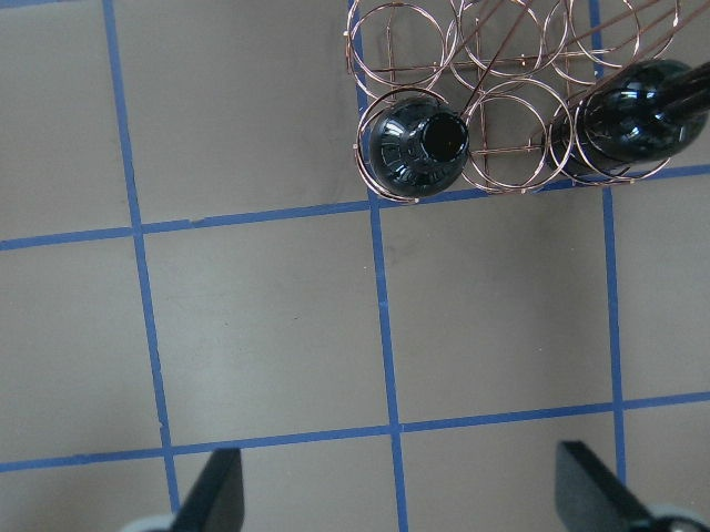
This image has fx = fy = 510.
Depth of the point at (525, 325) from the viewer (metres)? The depth is 0.538m.
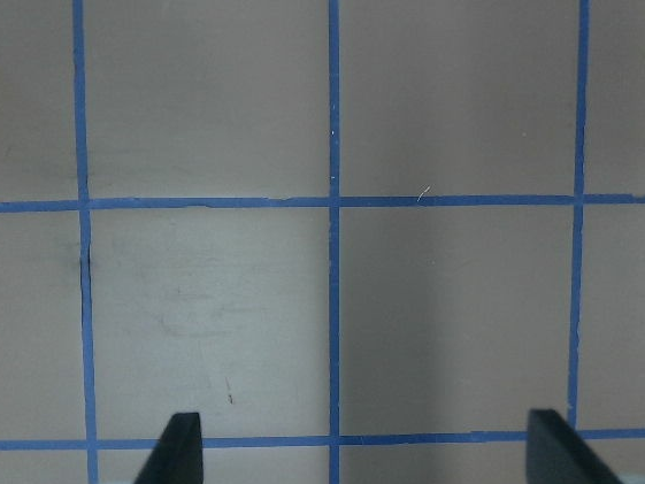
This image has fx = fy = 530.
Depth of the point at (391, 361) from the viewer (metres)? The depth is 0.533m.
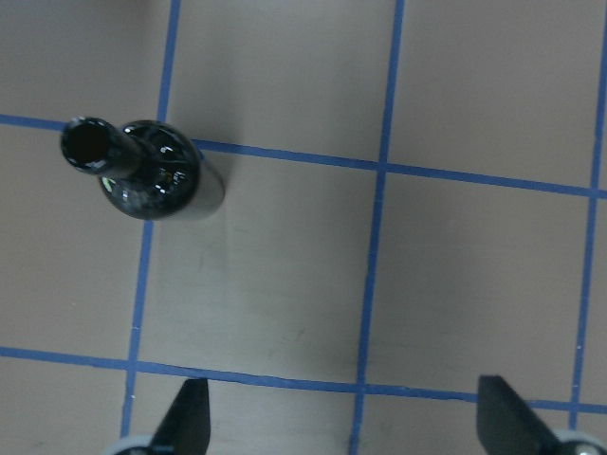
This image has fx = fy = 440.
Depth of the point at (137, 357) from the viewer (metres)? The depth is 0.461m.
